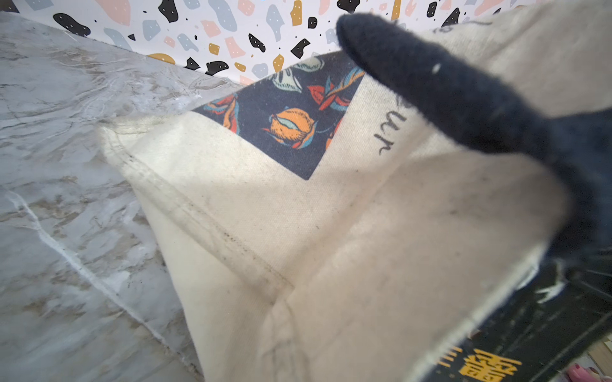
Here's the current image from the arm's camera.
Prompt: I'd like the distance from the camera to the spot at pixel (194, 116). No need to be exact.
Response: Its depth is about 0.12 m.

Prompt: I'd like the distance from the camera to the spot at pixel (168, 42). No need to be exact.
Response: Its depth is about 0.44 m.

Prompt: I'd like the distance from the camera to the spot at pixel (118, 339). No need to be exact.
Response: Its depth is about 0.17 m.

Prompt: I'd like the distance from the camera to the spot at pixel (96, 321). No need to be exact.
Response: Its depth is about 0.17 m.

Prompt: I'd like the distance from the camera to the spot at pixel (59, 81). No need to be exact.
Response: Its depth is about 0.30 m.

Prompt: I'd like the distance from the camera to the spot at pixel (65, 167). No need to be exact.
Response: Its depth is about 0.23 m.

